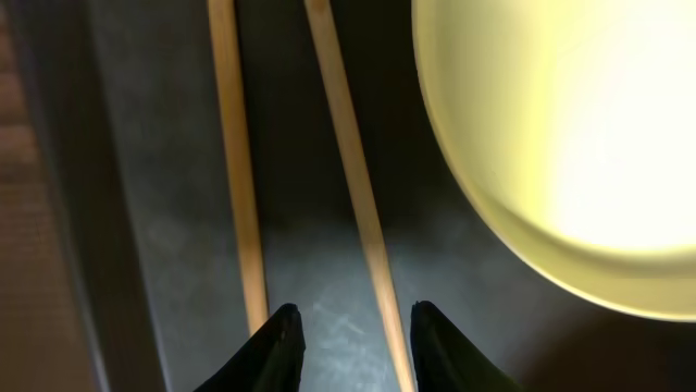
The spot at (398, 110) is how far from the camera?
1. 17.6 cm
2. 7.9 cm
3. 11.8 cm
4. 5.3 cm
3

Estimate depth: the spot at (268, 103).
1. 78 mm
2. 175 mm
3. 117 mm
3

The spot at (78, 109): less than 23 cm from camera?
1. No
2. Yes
2

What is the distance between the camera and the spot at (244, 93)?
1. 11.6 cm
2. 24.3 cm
1

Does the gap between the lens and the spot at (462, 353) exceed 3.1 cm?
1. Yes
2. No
1

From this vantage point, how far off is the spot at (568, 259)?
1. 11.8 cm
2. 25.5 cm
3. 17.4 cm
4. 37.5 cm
1

